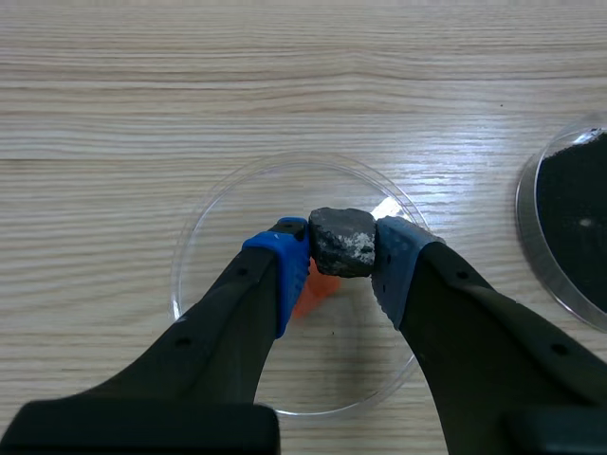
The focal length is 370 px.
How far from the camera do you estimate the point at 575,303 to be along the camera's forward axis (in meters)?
0.130

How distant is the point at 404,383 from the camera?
0.124 metres

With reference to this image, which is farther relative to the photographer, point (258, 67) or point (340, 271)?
point (258, 67)

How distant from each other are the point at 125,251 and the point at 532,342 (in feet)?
0.414

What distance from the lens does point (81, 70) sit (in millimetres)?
155

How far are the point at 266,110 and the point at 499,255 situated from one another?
10.6 centimetres

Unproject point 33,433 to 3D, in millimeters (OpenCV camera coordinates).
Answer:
(-36, 26, 48)

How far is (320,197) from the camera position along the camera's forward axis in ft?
0.463

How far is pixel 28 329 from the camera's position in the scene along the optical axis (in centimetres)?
12.5

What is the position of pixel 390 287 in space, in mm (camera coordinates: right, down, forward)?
(28, 18, 127)

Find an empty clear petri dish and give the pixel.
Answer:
[204, 257]

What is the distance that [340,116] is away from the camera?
15.2cm

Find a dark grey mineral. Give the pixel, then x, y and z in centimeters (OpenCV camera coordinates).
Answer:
(341, 242), at (1.2, 0.3, 12.6)

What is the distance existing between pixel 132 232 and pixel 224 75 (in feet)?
0.246

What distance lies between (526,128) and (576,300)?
0.071 meters

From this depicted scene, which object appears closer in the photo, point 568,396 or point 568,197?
point 568,396

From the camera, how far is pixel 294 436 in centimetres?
11.8

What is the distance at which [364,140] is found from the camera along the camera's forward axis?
0.149 m

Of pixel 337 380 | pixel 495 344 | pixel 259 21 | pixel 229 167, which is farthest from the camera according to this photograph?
pixel 259 21
